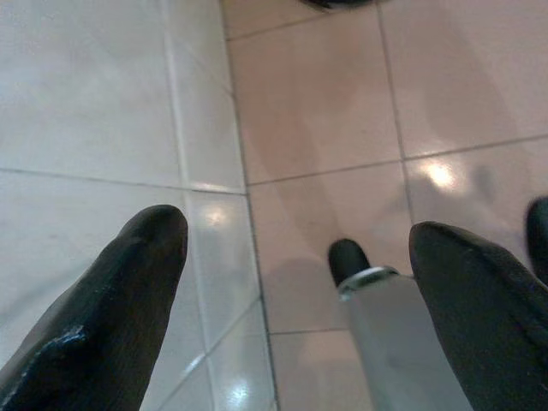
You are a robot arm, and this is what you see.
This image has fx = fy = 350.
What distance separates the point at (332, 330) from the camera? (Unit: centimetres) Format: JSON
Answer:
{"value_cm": 63.7}
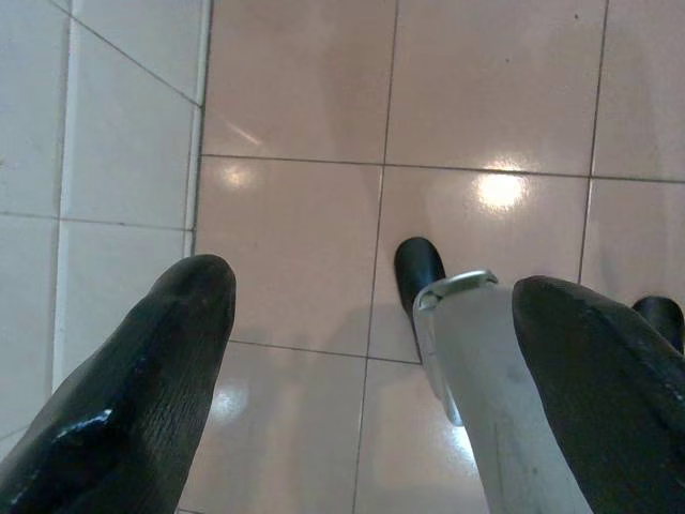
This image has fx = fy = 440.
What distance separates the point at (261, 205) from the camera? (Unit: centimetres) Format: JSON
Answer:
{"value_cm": 67.3}
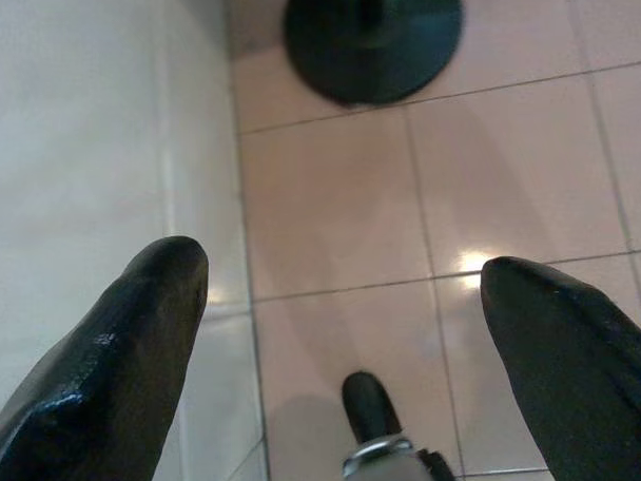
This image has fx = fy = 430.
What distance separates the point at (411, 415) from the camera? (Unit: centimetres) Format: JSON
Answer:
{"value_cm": 63.7}
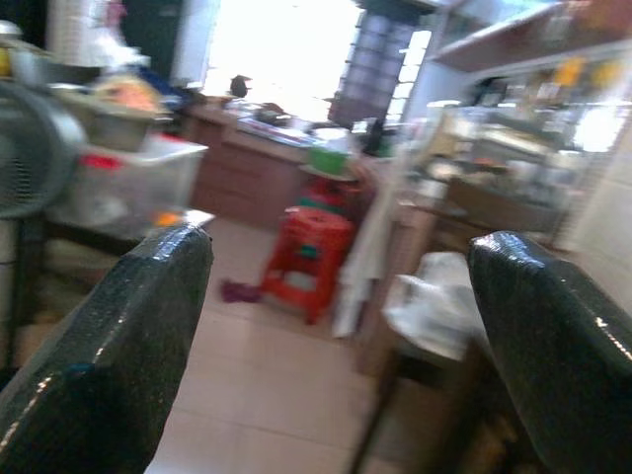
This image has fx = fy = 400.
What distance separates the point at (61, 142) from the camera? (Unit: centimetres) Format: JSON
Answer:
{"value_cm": 79.4}
